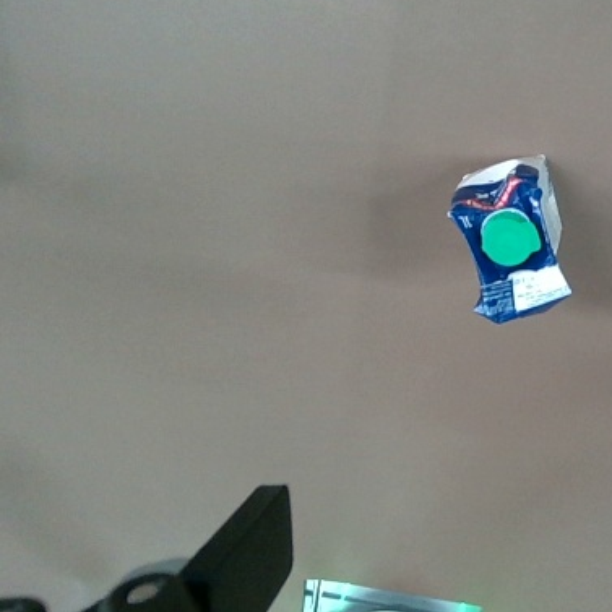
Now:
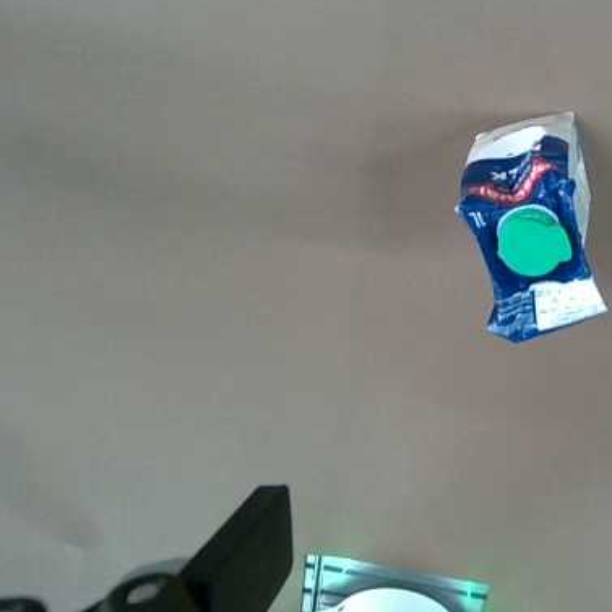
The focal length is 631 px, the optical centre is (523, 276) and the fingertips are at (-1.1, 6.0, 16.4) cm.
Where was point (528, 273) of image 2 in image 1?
[507, 263]
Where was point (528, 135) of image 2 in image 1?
[505, 166]
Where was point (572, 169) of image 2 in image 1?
[541, 187]
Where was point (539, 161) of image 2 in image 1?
[514, 178]
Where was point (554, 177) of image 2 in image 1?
[525, 187]
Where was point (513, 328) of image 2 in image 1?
[496, 311]
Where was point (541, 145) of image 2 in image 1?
[516, 170]
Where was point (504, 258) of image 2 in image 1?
[487, 252]
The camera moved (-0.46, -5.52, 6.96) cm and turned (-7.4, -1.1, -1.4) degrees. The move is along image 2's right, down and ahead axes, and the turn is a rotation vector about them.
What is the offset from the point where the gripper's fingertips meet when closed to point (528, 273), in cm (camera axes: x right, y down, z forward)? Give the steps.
Match in image 1: (507, 263)
Lens distortion: small
Corrected for the turn = (507, 263) rotated by (7.4, 1.1, 1.4) degrees = (520, 181)
Disparity in y = 181 - 273 = -92 px
Pixels from centre = 181 - 276 = -95 px
Depth = (focal length × move down - pixels from centre × move ahead) / disparity = (631 × (-5.52) - (-95) × 6.96) / (-92) = (-3483.12 - (-661.2)) / (-92) = -2821.92 / (-92) = 30.7 cm
Right of the camera = (x - centre x) × depth / focal length = (528 - 523) × 30.7 / 631 = 0.2 cm
Down from the camera = (y - centre y) × depth / focal length = (273 - 276) × 30.7 / 631 = -0.1 cm
Offset = (right, down, depth) - fingertips = (0.2, -0.1, 30.7) - (-1.1, 6.0, 16.4) = (1.3, -6.1, 14.3) cm
Is that point where the fingertips would close? no
